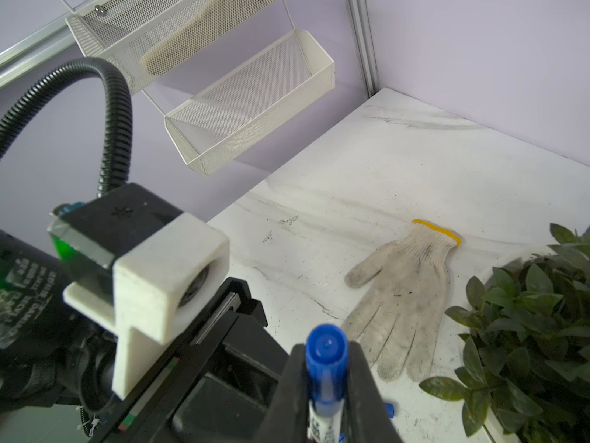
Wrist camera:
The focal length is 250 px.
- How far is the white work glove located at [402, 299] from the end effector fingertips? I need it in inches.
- about 11.3 inches
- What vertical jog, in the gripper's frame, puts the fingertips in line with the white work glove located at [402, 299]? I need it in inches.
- down: 6.7 inches
